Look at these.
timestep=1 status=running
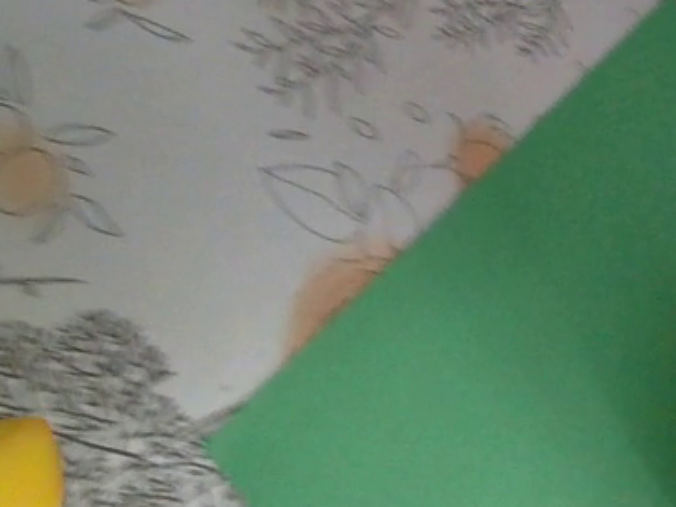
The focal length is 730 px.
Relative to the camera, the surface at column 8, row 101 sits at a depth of 0.125 m.
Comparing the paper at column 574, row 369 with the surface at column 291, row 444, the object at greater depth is the paper at column 574, row 369.
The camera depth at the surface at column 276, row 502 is 0.149 m.
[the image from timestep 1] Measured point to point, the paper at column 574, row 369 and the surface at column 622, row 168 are 0.059 m apart.
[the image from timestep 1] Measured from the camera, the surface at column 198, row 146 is 0.142 m away.
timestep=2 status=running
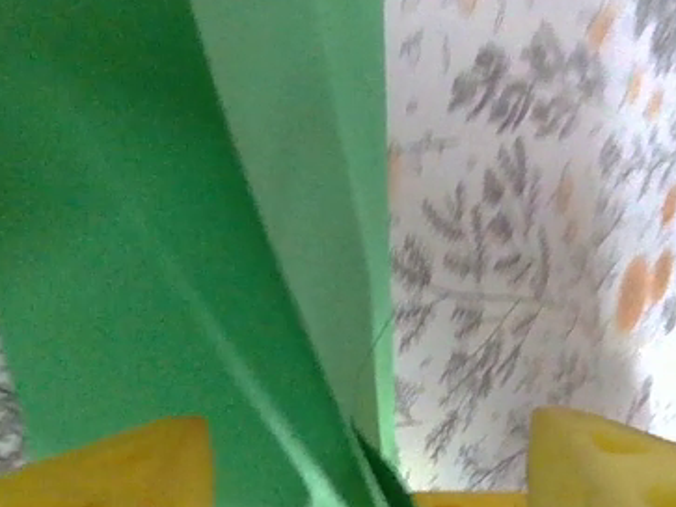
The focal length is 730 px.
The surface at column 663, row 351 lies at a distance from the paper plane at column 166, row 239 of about 0.351 m.
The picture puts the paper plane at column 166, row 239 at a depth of 0.137 m.
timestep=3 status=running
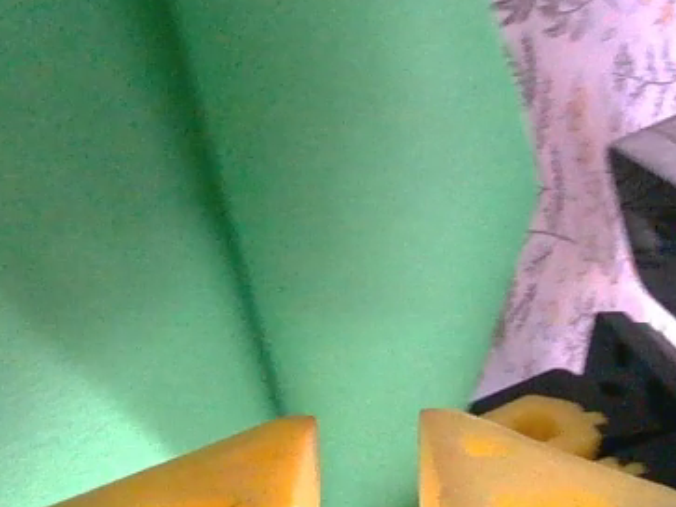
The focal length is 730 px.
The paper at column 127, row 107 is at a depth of 0.103 m.
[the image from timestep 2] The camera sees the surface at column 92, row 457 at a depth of 0.082 m.
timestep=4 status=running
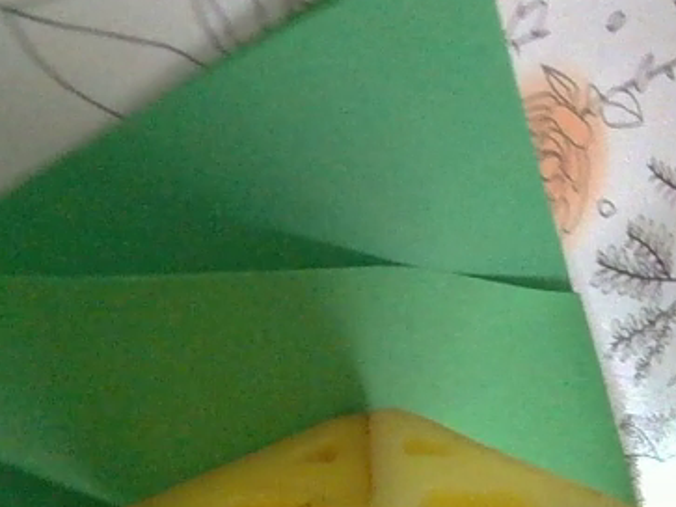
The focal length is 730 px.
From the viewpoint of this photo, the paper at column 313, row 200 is 0.082 m away.
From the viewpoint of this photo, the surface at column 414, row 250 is 0.093 m away.
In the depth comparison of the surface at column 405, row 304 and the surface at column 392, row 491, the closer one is the surface at column 392, row 491.
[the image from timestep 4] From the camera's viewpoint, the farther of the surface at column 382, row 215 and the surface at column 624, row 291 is the surface at column 624, row 291.
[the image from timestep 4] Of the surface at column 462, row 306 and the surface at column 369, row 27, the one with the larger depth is the surface at column 462, row 306.
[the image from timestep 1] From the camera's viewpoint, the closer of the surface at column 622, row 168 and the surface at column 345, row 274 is the surface at column 345, row 274.
